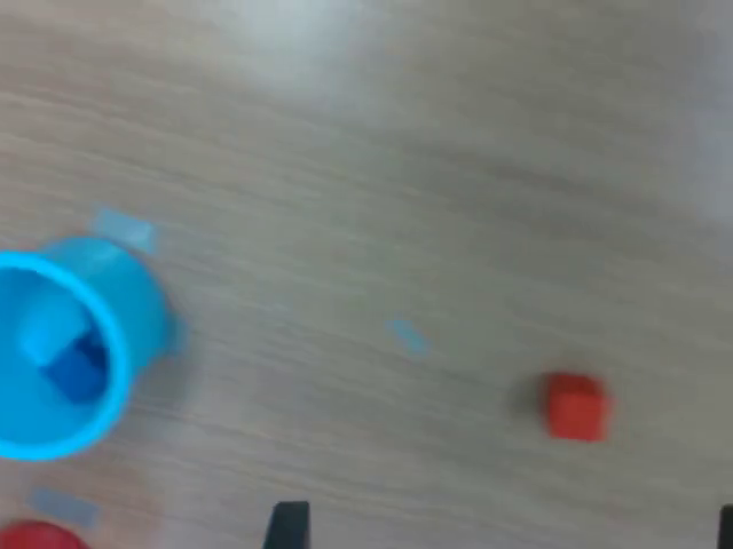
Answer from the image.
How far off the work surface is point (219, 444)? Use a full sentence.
Point (219, 444) is 0.0 cm above the work surface.
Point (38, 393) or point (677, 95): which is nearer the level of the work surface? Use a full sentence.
Of point (38, 393) and point (677, 95), point (677, 95) is lower.
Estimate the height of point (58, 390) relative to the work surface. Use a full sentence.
Measured up from the work surface, point (58, 390) is at 2.3 cm.
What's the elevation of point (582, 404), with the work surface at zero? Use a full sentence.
Relative to the work surface, the height of point (582, 404) is 2.6 cm.
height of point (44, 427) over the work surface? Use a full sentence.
Point (44, 427) is 5.3 cm above the work surface.
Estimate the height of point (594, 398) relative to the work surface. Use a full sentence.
Measured up from the work surface, point (594, 398) is at 2.5 cm.
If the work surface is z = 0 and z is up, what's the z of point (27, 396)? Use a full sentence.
Point (27, 396) is 3.2 cm above the work surface.
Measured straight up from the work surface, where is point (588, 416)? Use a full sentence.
Measured up from the work surface, point (588, 416) is at 2.6 cm.
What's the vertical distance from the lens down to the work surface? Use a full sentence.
The camera is 34.7 cm above the work surface.
